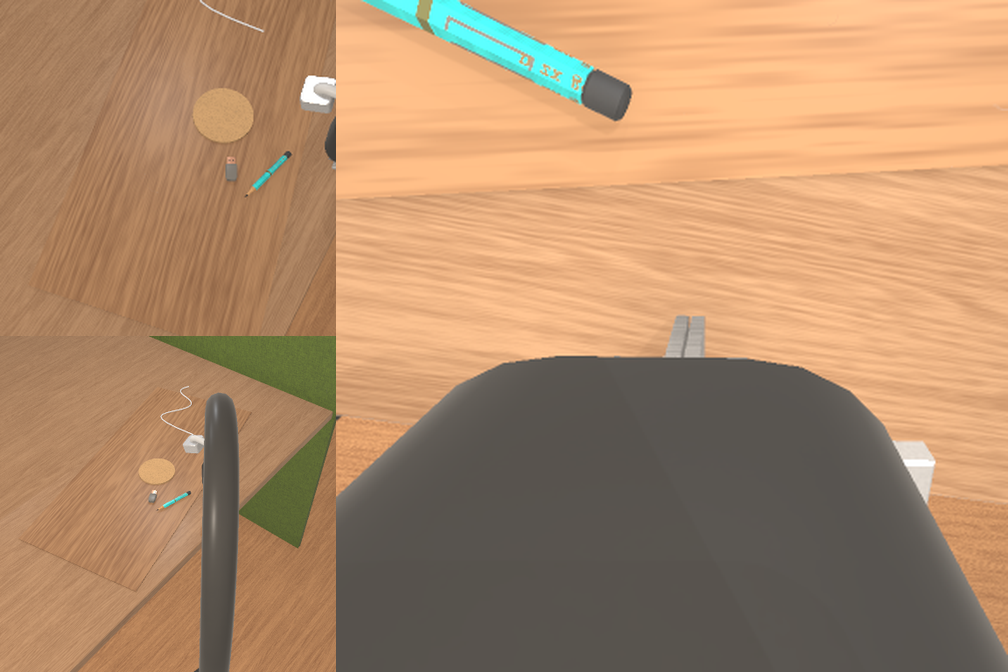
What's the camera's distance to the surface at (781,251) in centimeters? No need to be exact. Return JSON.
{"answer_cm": 13}

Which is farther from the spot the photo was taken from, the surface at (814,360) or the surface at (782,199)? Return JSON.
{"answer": "surface at (814,360)"}

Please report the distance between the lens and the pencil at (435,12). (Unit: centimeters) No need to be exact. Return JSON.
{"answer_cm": 10}

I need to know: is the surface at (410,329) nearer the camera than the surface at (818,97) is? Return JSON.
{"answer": false}

